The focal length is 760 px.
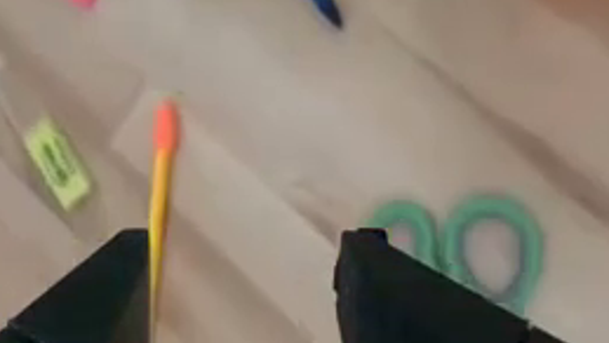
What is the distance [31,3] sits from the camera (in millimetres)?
402

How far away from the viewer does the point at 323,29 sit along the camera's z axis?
362mm

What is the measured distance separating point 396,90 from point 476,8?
49mm

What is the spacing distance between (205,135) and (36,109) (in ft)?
0.337

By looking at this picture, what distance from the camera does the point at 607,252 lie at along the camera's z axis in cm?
33.8

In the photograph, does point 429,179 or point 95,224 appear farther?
point 95,224

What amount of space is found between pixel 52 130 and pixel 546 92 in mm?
244

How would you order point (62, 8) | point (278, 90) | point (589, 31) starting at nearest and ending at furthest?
point (589, 31), point (278, 90), point (62, 8)

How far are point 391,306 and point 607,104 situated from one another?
274mm

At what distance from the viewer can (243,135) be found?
37.5 centimetres

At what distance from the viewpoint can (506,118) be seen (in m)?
0.344

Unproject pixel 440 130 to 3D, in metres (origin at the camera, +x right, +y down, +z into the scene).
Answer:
(0.058, -0.019, 0.351)

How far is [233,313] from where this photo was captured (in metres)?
0.382

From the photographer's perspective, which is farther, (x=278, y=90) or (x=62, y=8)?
(x=62, y=8)

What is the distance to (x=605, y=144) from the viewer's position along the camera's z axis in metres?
0.336

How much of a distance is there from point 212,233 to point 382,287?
29.7cm

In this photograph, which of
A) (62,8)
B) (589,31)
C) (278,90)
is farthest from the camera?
(62,8)

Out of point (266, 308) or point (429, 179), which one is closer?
point (429, 179)

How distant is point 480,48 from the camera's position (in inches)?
13.58

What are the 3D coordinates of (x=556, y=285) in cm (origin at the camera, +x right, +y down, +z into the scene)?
(10.3, 4.7, 34.4)

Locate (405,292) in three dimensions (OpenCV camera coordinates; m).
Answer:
(0.011, 0.013, 0.088)

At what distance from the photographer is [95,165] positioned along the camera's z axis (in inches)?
15.66

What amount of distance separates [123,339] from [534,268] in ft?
0.947
